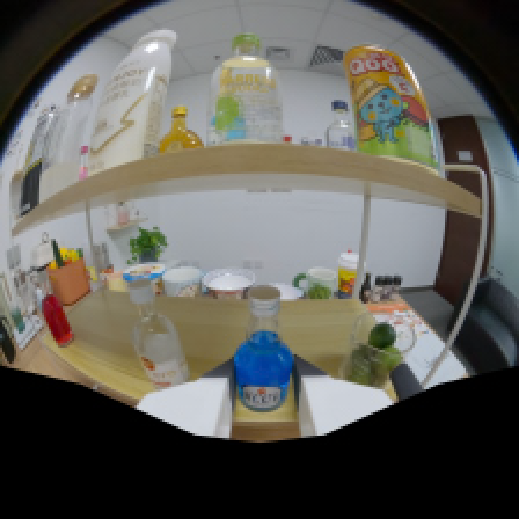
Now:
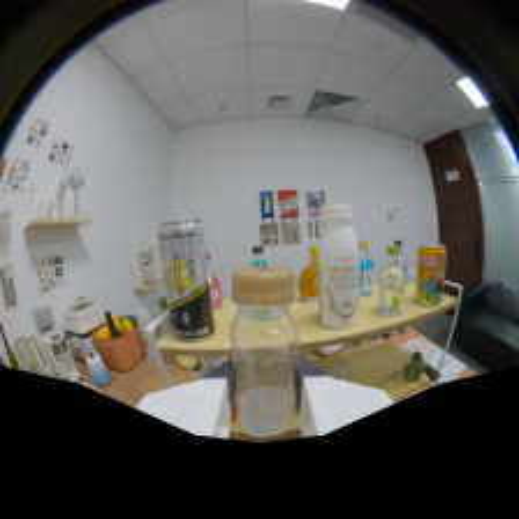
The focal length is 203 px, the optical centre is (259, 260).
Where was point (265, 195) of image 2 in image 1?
hidden
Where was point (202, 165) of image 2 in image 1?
[194, 111]
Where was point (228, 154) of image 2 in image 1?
hidden
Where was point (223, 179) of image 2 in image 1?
hidden
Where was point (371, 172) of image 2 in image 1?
hidden
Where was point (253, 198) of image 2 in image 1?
hidden
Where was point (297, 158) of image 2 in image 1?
[295, 106]
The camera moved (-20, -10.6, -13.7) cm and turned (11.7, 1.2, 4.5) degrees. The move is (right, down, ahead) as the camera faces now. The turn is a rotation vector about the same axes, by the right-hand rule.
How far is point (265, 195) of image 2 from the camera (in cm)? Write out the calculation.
In image 1: hidden, so can't triangulate
Estimated depth ≈ 199.9 cm
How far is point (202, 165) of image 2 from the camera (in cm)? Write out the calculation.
In image 1: (194, 111)
Lens distortion: too large to triangulate
Estimated depth ≈ 196.6 cm
